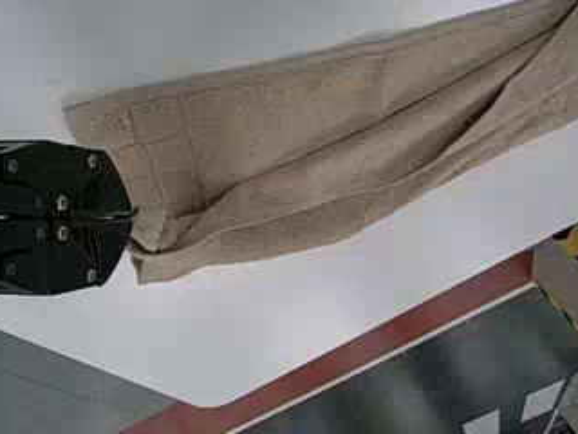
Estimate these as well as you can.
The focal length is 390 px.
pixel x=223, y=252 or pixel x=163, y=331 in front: pixel x=223, y=252
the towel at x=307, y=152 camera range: 31.2 centimetres
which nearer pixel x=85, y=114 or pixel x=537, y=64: pixel x=85, y=114
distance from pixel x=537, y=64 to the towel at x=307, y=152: 18.3 centimetres
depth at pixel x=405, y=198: 35.8 centimetres
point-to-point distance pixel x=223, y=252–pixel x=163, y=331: 15.1 centimetres
